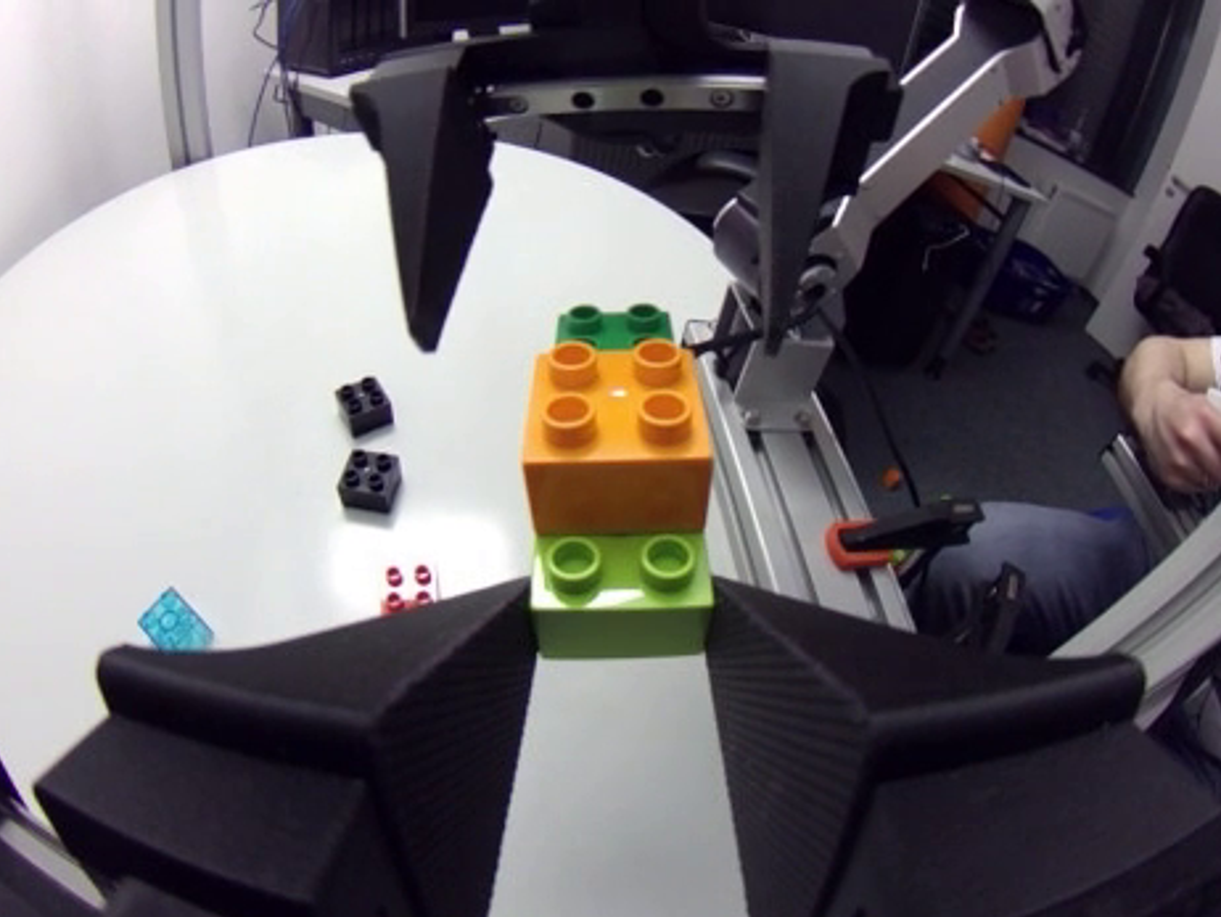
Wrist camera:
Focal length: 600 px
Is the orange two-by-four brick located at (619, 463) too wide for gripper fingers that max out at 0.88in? yes
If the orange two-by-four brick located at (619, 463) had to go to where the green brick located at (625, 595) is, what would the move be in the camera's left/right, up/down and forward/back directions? right: 0.0in; down: 0.9in; forward: 0.0in
